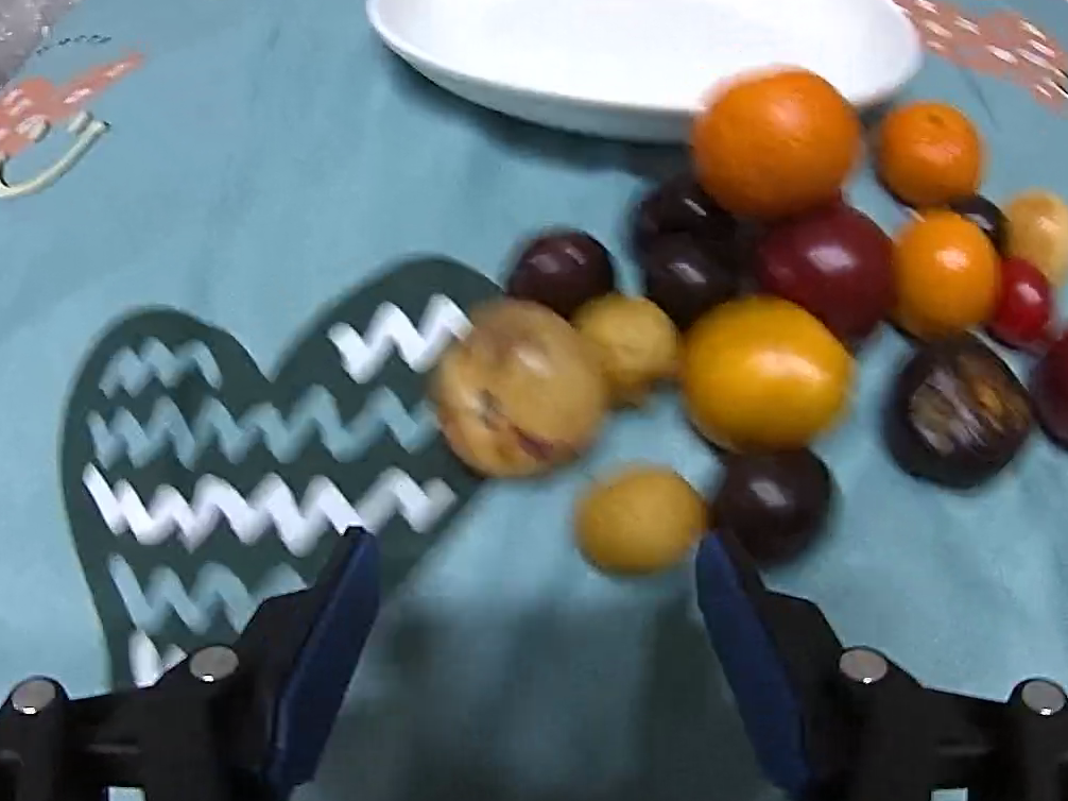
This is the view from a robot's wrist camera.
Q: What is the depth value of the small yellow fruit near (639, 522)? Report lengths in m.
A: Somewhere near 0.132 m.
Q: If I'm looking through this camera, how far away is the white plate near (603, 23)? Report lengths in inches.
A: Estimated at 11.3 in.
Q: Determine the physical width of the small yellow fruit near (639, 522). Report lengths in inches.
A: I'd say 1.1 in.
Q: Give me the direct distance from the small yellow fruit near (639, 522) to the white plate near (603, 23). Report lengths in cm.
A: Straight line: 25.4 cm.
